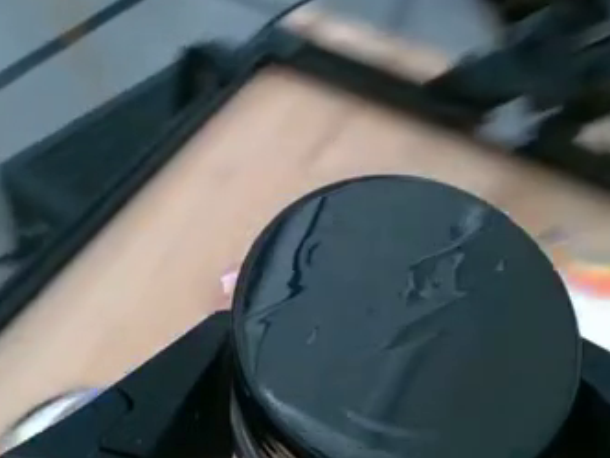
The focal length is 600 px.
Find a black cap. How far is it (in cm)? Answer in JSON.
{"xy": [406, 322], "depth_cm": 7.2}
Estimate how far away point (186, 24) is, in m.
2.450
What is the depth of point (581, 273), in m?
0.533
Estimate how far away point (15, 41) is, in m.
2.176
